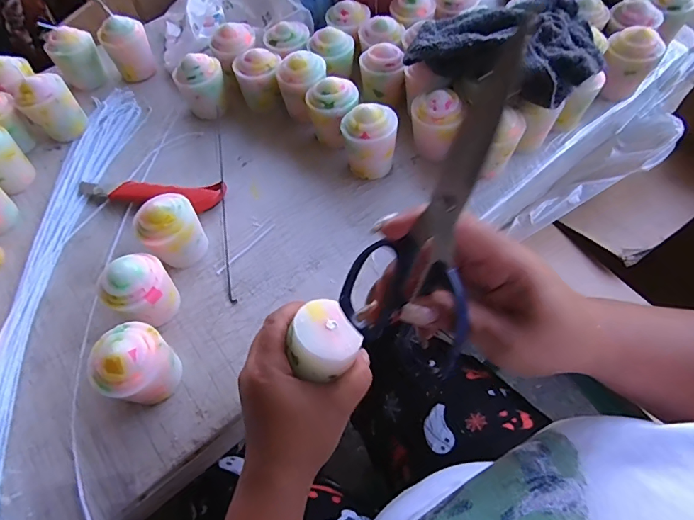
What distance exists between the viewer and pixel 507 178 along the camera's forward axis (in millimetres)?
478

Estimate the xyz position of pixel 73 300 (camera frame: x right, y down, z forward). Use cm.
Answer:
(-27.0, 4.0, 43.2)

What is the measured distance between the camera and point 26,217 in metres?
0.49

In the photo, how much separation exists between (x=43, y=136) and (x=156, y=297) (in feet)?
1.10

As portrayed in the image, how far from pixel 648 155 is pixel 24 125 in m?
0.75

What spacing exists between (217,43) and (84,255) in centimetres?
29.5

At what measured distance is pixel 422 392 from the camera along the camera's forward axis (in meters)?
0.51

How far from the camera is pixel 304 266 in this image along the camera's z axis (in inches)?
17.22

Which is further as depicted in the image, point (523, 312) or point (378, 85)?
point (378, 85)

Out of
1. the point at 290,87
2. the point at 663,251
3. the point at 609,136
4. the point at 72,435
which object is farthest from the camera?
the point at 663,251

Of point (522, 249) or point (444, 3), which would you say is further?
point (444, 3)

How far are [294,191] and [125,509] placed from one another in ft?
1.07

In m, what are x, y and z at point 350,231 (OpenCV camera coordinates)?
(0.003, -0.030, 0.458)

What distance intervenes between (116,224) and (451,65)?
39.6 centimetres

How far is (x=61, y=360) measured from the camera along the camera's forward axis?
399mm

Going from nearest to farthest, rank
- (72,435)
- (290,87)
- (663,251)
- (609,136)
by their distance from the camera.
(72,435) < (290,87) < (609,136) < (663,251)

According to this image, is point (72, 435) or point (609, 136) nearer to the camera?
point (72, 435)

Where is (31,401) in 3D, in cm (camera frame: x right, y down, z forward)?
(-27.5, 12.3, 38.1)

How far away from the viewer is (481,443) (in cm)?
45.3

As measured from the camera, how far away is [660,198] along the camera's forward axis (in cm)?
56.8

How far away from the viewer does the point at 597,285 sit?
21.37 inches

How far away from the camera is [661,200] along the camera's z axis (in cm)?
56.6

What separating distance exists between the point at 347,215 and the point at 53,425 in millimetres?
324
